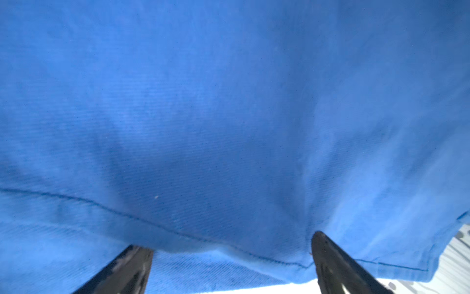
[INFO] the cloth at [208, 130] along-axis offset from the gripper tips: 1.6 cm
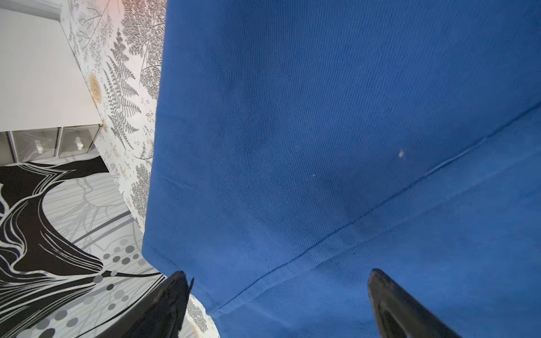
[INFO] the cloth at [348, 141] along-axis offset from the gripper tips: 4.3 cm
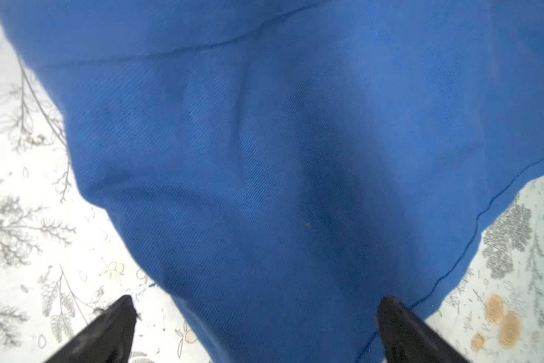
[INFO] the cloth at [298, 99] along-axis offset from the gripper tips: 8.8 cm
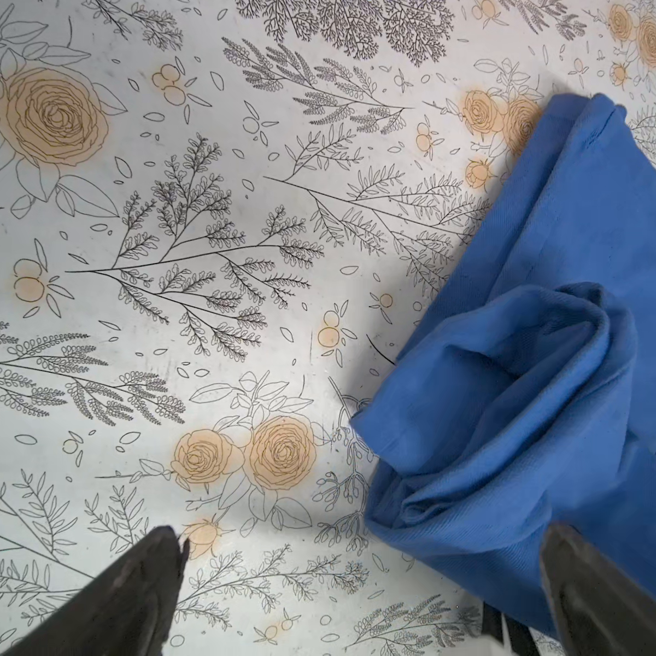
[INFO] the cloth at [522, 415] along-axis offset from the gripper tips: 7.5 cm
